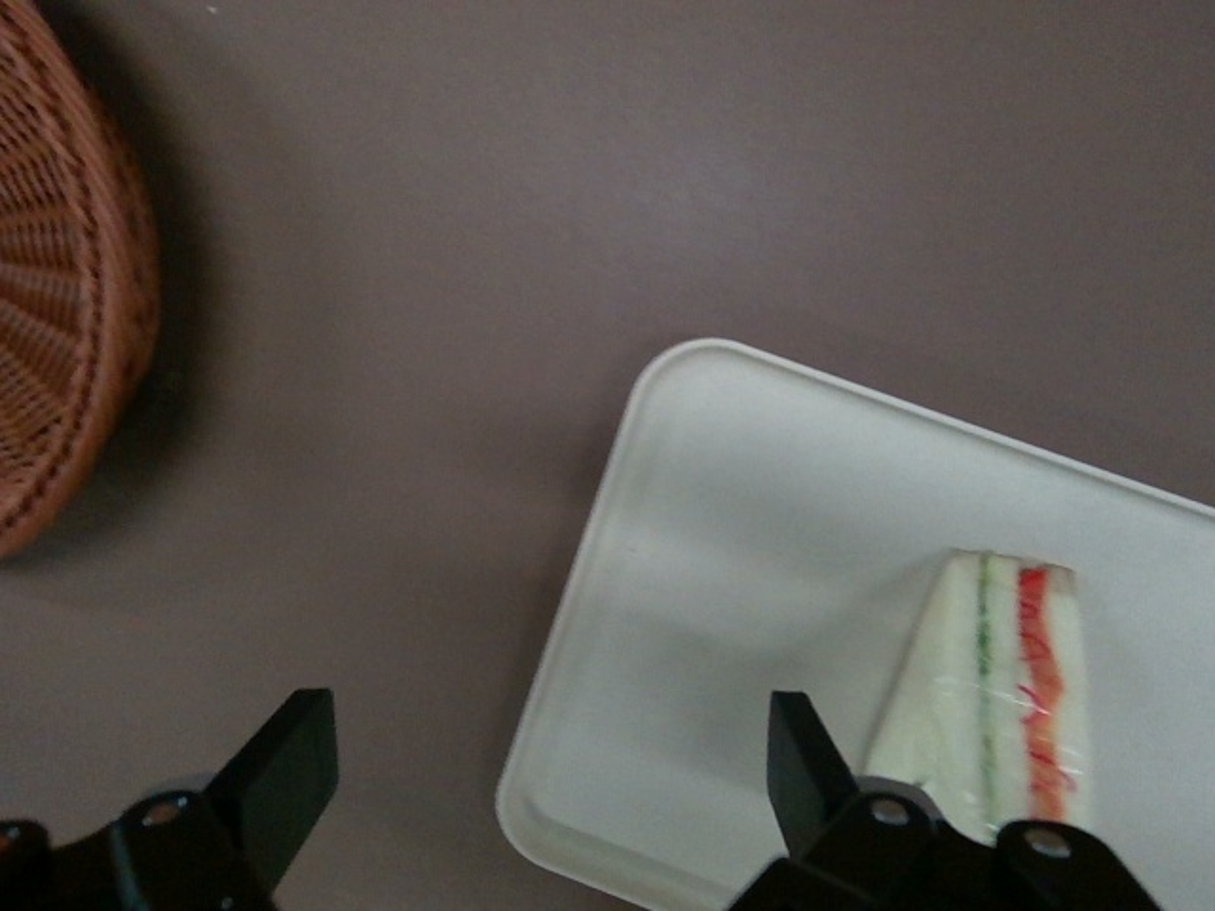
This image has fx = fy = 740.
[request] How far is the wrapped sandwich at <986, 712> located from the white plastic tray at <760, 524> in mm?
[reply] 109 millimeters
